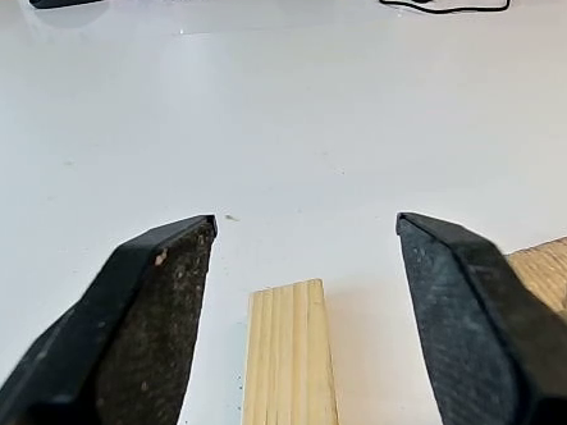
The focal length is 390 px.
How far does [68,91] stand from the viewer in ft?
1.265

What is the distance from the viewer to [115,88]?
0.389 metres

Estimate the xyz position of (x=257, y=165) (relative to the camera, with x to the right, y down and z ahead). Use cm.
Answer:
(-1.9, -3.5, 28.8)

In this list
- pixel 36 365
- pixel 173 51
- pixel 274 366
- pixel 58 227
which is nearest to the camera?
pixel 36 365

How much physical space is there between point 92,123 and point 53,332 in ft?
1.060

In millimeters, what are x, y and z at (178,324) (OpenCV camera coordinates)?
(-21, 22, 78)

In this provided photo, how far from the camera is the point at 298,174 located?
0.279 meters

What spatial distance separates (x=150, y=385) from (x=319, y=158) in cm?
24.4

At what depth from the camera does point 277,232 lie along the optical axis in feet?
0.779

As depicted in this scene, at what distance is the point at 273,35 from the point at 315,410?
46.4cm

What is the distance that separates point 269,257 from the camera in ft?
0.728

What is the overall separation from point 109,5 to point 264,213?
0.549 meters

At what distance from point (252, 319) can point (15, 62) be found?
1.491ft

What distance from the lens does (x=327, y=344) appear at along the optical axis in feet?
0.510

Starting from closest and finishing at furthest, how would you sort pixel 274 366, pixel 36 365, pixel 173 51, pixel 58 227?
pixel 36 365 → pixel 274 366 → pixel 58 227 → pixel 173 51

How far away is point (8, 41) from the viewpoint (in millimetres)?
496

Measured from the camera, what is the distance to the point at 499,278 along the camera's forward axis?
64 mm

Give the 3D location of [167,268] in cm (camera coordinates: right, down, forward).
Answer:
(-2.2, 1.0, 7.4)

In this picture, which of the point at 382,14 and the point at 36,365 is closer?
the point at 36,365

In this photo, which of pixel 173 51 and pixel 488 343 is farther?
pixel 173 51

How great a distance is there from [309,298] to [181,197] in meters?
0.130

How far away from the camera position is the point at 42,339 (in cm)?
5.8
